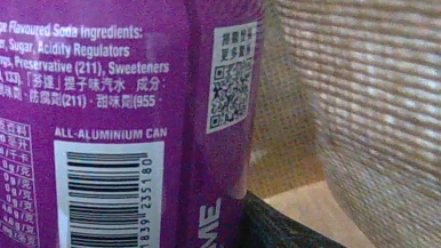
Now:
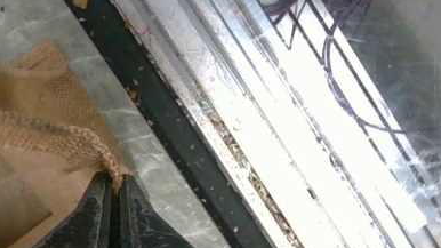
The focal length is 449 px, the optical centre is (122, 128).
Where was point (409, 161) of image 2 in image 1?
out of view
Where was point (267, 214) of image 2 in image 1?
out of view
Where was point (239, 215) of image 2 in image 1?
out of view
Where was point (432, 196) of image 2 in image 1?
out of view
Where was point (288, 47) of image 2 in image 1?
out of view
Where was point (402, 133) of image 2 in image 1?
out of view
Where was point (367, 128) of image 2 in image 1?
out of view
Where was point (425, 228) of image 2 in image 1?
out of view
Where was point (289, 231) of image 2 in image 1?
out of view
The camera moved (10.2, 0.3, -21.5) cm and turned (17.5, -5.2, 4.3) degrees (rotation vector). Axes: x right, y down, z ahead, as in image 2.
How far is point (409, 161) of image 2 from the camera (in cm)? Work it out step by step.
In image 1: out of view, so can't triangulate
Depth by eye ≈ 34.2 cm
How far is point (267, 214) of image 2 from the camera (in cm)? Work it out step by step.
In image 1: out of view, so can't triangulate
Depth by eye ≈ 35.7 cm
